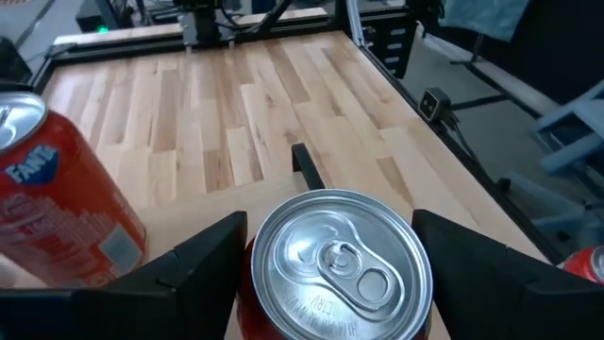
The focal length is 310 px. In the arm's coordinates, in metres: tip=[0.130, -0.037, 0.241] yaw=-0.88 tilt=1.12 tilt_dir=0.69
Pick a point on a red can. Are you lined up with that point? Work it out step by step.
Red can: pixel (583, 263)
Spot straight below the gripper: (332, 225)
Gap right in the image ≈ 0.224 m
Gap up in the image ≈ 0.060 m, after correcting for the viewing angle (in raw pixels, the point is below the landing spot)
Image right, in the arm's axes = (cos(yaw), sin(yaw)) = (cos(-0.88), sin(-0.88)) = (0.637, -0.771)
Image up, in the arm's axes = (-sin(yaw), cos(yaw)) = (0.771, 0.637)
Move = gap right * image right + gap up * image up = 0.224 * (0.637, -0.771) + 0.060 * (0.771, 0.637) = (0.189, -0.134) m
Target = tip + move = (0.130, -0.037) + (0.189, -0.134) = (0.319, -0.171) m
Length of the move = sqrt(0.189^2 + (-0.134)^2) = 0.232 m
Lined up (within 0.02 m)? 0.232 >= 0.02, so no
